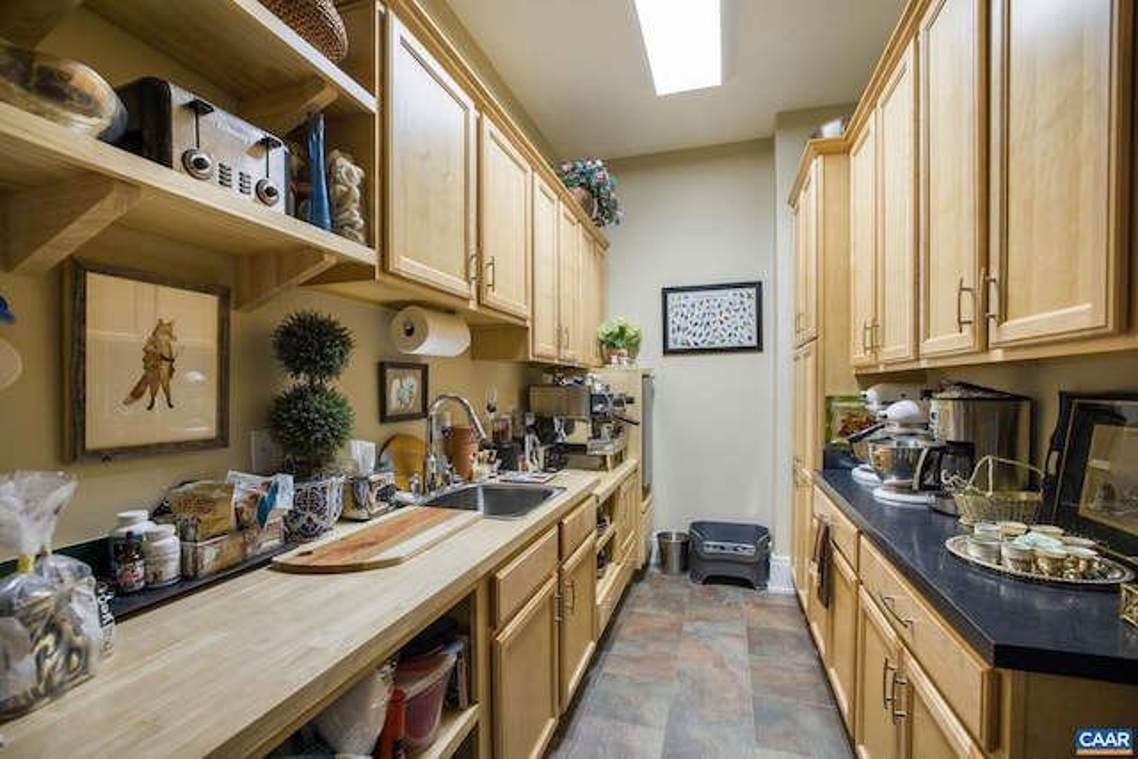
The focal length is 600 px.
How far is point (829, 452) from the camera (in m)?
2.291
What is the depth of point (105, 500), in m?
1.094
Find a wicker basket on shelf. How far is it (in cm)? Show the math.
Pixel: (993, 498)
Edge pixels: (950, 489), (1042, 500)
Apparent span = sqrt((1042 - 950)^2 + (500 - 489)^2) = 93 px
Real span ≈ 22.1 cm
Distance = focal length * real span / apparent span = 600 * 22.1 / 93 = 142.6 cm
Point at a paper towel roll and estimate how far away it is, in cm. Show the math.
Pixel: (429, 333)
Edge pixels: (392, 326), (468, 338)
Apparent span = sqrt((468 - 392)^2 + (338 - 326)^2) = 77 px
Real span ≈ 21.9 cm
Distance = focal length * real span / apparent span = 600 * 21.9 / 77 = 170.6 cm
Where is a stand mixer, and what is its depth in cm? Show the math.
Pixel: (888, 429)
Edge pixels: (888, 502), (897, 384)
Apparent span = sqrt((897 - 888)^2 + (502 - 384)^2) = 118 px
Real span ≈ 37.9 cm
Distance = focal length * real span / apparent span = 600 * 37.9 / 118 = 192.7 cm
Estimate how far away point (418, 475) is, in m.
1.809
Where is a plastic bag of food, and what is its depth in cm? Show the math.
Pixel: (203, 509)
Edge pixels: (166, 502), (235, 512)
Apparent span = sqrt((235 - 166)^2 + (512 - 502)^2) = 70 px
Real span ≈ 13.4 cm
Distance = focal length * real span / apparent span = 600 * 13.4 / 70 = 114.9 cm
